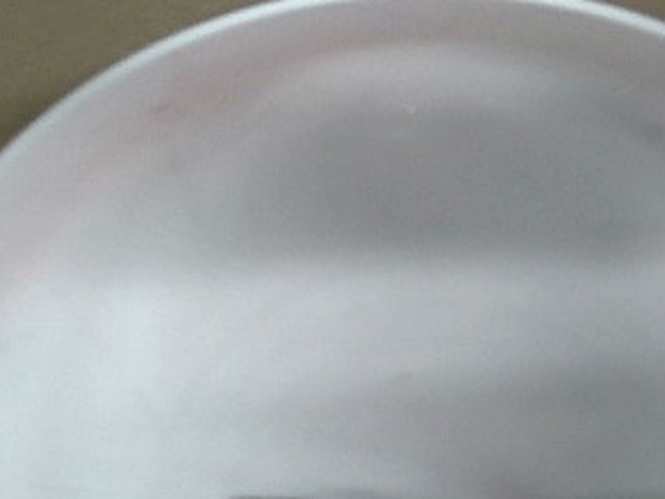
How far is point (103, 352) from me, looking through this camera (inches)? 6.0 in, roughly.
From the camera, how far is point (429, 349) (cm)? About 14.5 cm from the camera.
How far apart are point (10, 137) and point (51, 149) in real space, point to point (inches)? Straight line: 0.8 in.
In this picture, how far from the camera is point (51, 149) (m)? The depth is 0.136 m.
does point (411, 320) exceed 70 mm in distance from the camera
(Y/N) Y
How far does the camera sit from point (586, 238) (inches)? About 5.4 in.
